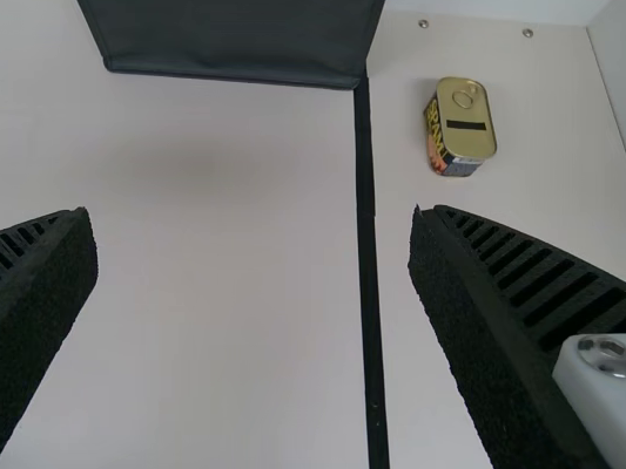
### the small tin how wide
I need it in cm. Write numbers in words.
six centimetres

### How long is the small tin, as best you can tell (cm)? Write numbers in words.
eleven centimetres

